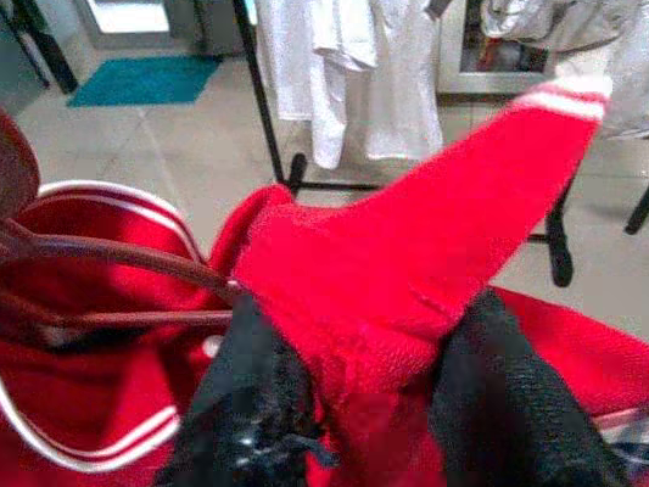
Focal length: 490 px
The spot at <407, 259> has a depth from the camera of 6.4 cm.
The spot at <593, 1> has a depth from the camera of 72.2 cm.
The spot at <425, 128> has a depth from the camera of 92.2 cm.
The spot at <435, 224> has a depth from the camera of 6.3 cm.
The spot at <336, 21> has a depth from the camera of 75.3 cm.
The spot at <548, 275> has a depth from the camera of 101.8 cm.
